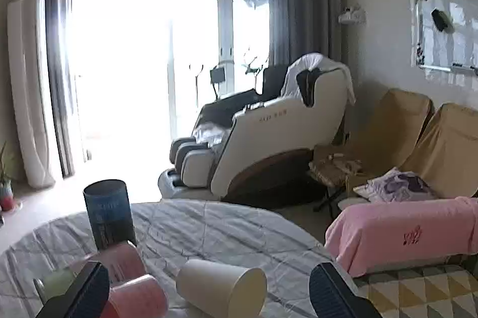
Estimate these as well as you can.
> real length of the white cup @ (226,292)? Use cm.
About 10.1 cm
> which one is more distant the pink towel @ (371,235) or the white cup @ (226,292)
The pink towel
